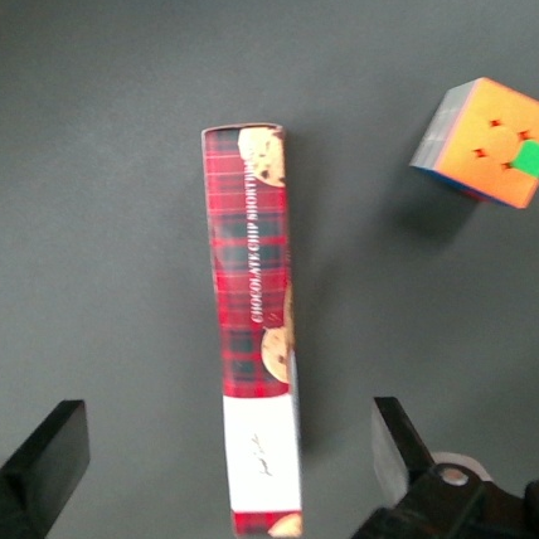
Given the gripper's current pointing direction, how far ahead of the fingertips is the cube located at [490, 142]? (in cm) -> 12.2 cm
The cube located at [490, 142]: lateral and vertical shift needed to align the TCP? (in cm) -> right 14.0 cm, up 8.9 cm
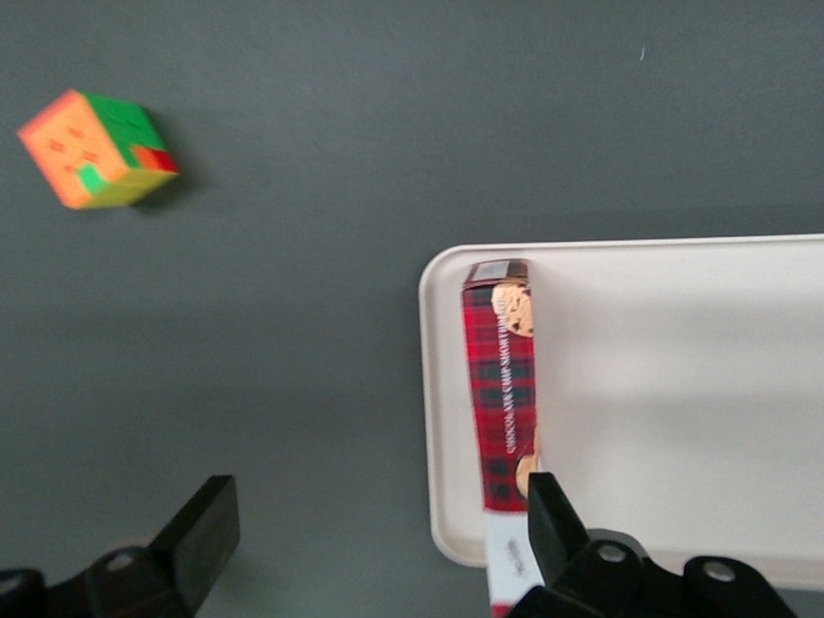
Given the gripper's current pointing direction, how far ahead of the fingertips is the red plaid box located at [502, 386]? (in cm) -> 11.0 cm
